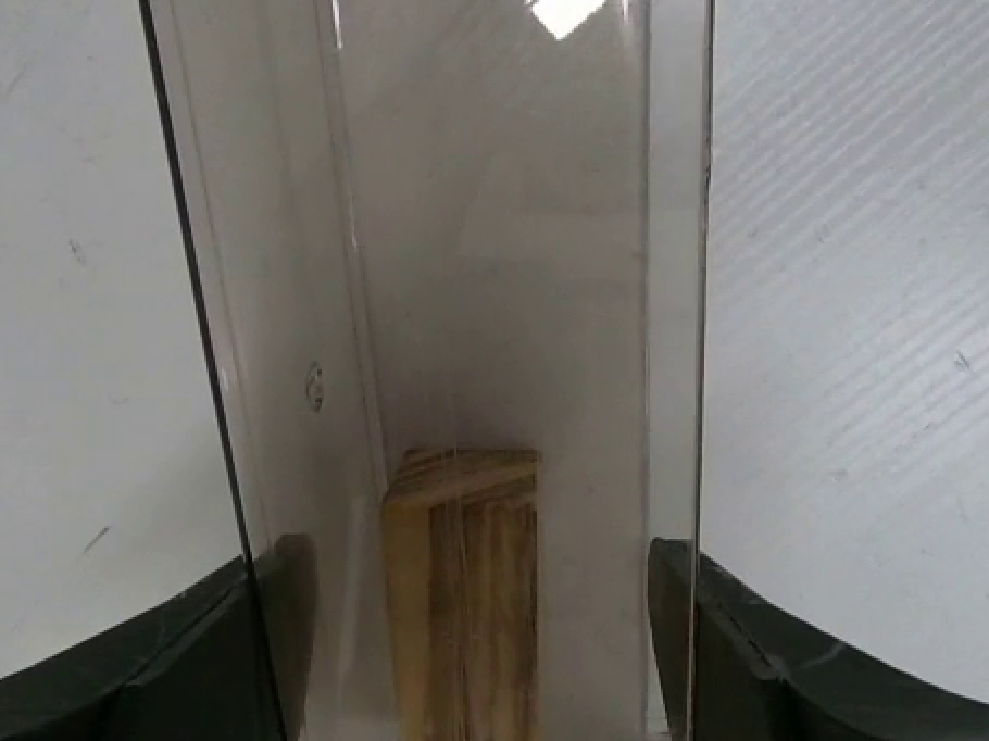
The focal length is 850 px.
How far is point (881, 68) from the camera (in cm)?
15.3
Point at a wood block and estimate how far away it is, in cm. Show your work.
Position in the image: (457, 505)
Edges: (387, 605), (535, 605)
Size in the image = 535 - 387 = 148 px
True size ~ 2.9 cm
Distance from the camera = focal length * true size / size in the image = 850 * 2.9 / 148 = 16.7 cm
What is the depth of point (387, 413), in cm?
18.1
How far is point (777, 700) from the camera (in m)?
0.081
